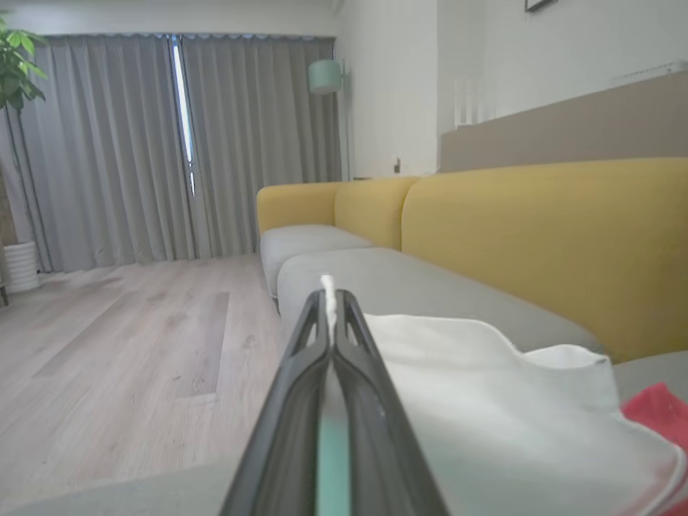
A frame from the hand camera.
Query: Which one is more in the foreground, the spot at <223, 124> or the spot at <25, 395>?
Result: the spot at <25, 395>
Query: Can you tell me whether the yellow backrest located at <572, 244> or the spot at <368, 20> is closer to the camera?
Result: the yellow backrest located at <572, 244>
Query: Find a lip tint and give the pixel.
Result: lip tint not found
